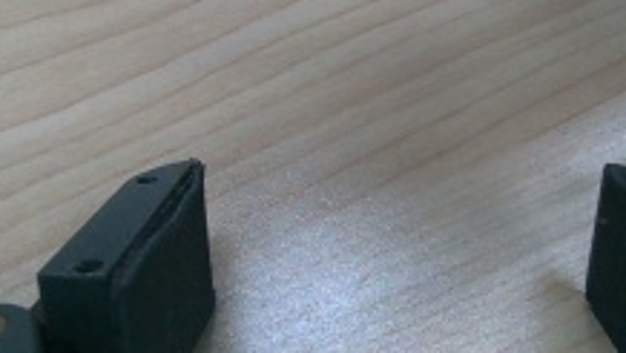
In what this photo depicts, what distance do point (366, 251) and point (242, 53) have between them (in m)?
0.05

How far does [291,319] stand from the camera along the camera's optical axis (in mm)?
104

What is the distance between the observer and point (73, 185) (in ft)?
0.39

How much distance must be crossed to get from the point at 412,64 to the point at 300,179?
0.117ft

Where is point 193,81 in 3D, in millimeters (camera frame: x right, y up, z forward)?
(-24, 19, 130)

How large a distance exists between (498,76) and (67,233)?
8.9 cm

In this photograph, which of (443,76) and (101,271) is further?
(443,76)

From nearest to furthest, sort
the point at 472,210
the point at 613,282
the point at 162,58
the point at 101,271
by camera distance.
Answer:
the point at 101,271
the point at 613,282
the point at 472,210
the point at 162,58

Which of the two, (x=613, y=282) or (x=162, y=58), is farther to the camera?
(x=162, y=58)

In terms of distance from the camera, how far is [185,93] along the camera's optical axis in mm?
128

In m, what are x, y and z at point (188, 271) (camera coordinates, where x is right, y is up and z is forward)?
(-0.017, -0.013, 0.085)

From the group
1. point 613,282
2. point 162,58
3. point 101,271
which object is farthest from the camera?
point 162,58

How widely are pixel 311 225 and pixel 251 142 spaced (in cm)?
2.1

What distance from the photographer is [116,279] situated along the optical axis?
0.217 feet

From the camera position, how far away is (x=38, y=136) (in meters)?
0.12

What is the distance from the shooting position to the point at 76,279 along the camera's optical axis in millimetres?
65

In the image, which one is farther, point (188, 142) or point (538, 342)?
point (188, 142)

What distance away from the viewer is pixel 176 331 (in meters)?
0.08

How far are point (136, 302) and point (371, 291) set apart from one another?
0.05 metres

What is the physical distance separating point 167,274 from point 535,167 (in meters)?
0.07

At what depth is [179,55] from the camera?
0.13 meters

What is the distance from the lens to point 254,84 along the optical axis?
0.13 metres

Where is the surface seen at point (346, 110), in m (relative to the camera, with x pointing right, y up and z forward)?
(0.007, 0.013, 0.125)
